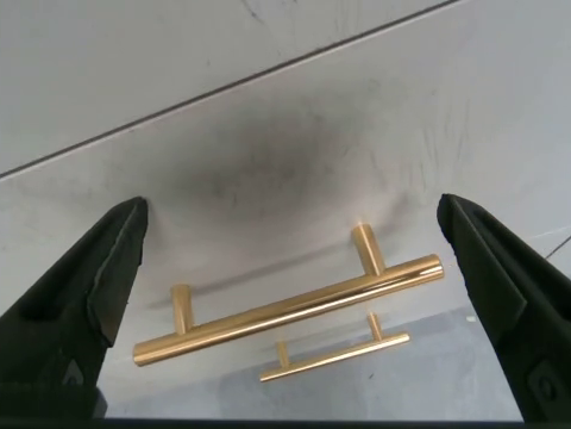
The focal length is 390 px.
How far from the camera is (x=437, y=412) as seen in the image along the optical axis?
54.7 cm

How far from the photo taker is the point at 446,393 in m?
0.559

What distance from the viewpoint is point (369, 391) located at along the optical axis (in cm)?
58.3

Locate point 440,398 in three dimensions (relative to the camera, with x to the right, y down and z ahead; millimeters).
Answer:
(218, 259, 558)

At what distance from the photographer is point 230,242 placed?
0.179 m

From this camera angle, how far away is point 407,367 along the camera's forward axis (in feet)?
1.919

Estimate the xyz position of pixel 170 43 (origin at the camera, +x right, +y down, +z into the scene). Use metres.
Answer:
(-0.030, -0.045, 0.100)

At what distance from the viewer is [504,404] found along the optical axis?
0.532 metres

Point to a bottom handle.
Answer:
(333, 356)

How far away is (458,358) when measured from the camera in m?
0.574

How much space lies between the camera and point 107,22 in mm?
91
